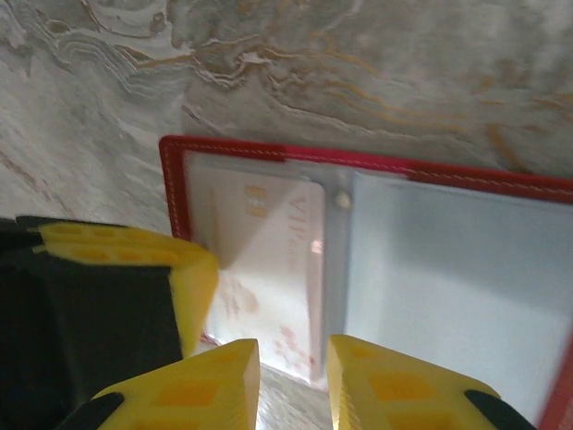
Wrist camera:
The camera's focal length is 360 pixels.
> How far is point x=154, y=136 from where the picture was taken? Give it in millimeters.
Roughly 161 mm from the viewpoint.
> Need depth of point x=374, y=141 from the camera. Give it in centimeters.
About 11.2 cm.
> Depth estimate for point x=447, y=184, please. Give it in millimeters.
103 mm, roughly.
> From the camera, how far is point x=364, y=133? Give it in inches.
Around 4.4 in.
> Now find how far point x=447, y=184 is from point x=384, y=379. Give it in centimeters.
Somewhere around 5.9 cm.
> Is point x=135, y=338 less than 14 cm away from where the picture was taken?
Yes.
